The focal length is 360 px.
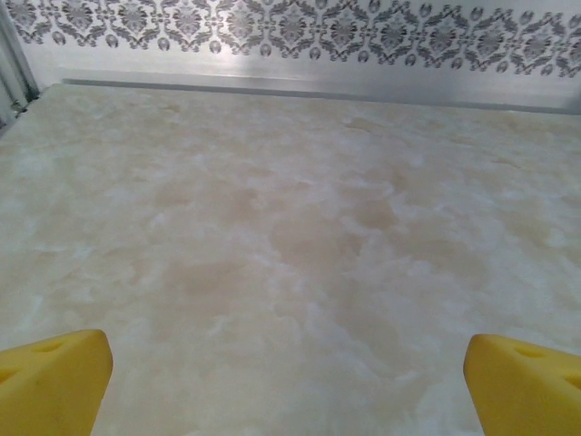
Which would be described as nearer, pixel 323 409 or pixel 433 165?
pixel 323 409

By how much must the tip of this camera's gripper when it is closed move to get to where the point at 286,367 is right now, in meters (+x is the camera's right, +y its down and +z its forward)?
(0.000, 0.052, 0.116)

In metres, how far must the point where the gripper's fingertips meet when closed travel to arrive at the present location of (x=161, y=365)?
0.14

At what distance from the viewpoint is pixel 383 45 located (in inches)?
16.68

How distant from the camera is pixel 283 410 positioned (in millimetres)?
194

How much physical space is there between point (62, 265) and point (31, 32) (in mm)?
322

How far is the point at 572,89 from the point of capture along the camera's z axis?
46.5 centimetres

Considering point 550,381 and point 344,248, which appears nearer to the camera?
point 550,381

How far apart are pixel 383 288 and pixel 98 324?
189 millimetres

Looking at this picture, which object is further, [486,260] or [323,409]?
[486,260]

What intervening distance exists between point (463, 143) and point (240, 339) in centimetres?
32.7

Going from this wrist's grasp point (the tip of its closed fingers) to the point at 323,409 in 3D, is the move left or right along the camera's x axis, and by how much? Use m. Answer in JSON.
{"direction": "right", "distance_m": 0.021}

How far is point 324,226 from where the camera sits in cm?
29.1

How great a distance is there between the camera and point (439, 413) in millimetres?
198

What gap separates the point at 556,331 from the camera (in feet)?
0.78

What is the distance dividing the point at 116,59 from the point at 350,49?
28.3 centimetres

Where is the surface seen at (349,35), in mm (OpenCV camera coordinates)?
(75, -216, 415)

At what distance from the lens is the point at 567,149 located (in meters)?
0.40

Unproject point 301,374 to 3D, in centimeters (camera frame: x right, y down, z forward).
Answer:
(1.0, 8.9, 20.7)

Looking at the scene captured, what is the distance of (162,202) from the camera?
29.8cm

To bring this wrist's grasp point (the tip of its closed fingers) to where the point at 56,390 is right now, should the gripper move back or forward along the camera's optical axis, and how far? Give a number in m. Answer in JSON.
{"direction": "back", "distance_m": 0.020}

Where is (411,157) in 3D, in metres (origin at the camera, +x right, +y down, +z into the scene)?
(0.131, -0.065, 0.367)

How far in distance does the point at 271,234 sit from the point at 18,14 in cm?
38.8

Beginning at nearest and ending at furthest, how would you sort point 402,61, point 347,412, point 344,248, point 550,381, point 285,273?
point 550,381
point 347,412
point 285,273
point 344,248
point 402,61

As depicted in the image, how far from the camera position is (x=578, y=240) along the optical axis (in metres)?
0.30

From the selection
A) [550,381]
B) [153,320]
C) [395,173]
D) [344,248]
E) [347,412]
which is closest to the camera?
[550,381]

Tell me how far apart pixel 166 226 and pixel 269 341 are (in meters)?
0.12
